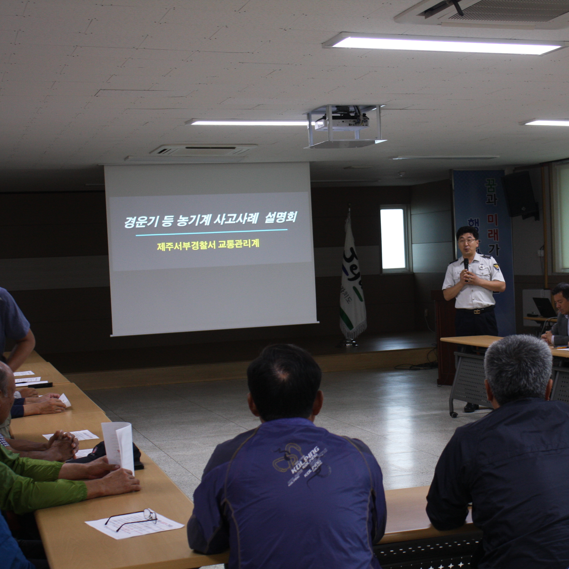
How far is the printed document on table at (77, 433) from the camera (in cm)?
315.8
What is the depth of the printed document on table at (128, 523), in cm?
207.6
